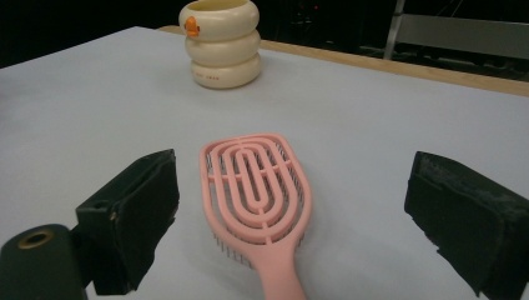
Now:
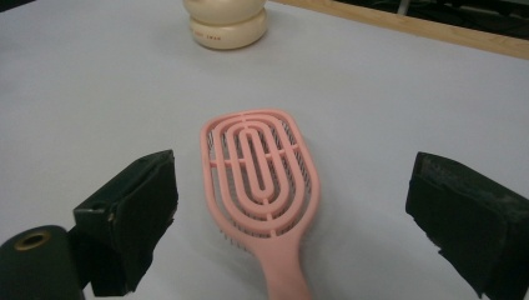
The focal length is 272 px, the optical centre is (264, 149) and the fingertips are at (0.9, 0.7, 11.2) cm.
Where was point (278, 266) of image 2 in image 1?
[274, 271]
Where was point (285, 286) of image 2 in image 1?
[281, 290]
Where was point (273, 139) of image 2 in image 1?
[268, 157]
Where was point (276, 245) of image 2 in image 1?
[271, 251]
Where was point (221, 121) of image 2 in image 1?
[219, 144]
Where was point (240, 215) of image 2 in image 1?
[236, 224]
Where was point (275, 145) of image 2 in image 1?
[269, 162]
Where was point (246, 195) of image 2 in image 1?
[242, 206]
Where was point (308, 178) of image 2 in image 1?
[301, 190]
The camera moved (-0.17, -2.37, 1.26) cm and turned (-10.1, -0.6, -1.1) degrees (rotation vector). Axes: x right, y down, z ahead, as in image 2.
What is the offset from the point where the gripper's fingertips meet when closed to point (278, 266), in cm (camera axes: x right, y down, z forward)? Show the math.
Same point in image 1: (274, 271)
Lens distortion: small
With the camera's turn undone = (274, 271) rotated by (10.1, 0.6, 1.1) degrees = (274, 217)
Shift in y = 217 - 266 = -49 px
Pixels from centre = 217 - 149 = 68 px
Depth = (focal length × move down - pixels from centre × move ahead) / shift = (272 × (-2.37) - 68 × 1.26) / (-49) = (-644.64 - 85.68) / (-49) = -730.32 / (-49) = 14.9 cm
Right of the camera = (x - centre x) × depth / focal length = (278 - 264) × 14.9 / 272 = 0.8 cm
Down from the camera = (y - centre y) × depth / focal length = (266 - 149) × 14.9 / 272 = 6.4 cm
From the fingertips = (right, down, depth) - fingertips = (0.8, 6.4, 14.9) - (0.9, 0.7, 11.2) = (-0.1, 5.7, 3.7) cm
Is that point where the fingertips would close? no
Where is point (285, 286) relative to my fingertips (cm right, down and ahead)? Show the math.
Same point in image 1: (281, 290)
Lens distortion: small
With the camera's turn undone = (281, 290) rotated by (10.1, 0.6, 1.1) degrees = (280, 234)
Shift in y = 234 - 286 = -52 px
Pixels from centre = 234 - 149 = 85 px
Depth = (focal length × move down - pixels from centre × move ahead) / shift = (272 × (-2.37) - 85 × 1.26) / (-52) = (-644.64 - 107.1) / (-52) = -751.74 / (-52) = 14.5 cm
Right of the camera = (x - centre x) × depth / focal length = (285 - 264) × 14.5 / 272 = 1.1 cm
Down from the camera = (y - centre y) × depth / focal length = (286 - 149) × 14.5 / 272 = 7.3 cm
From the fingertips = (right, down, depth) - fingertips = (1.1, 7.3, 14.5) - (0.9, 0.7, 11.2) = (0.2, 6.6, 3.3) cm
Is that point where the fingertips would close? no
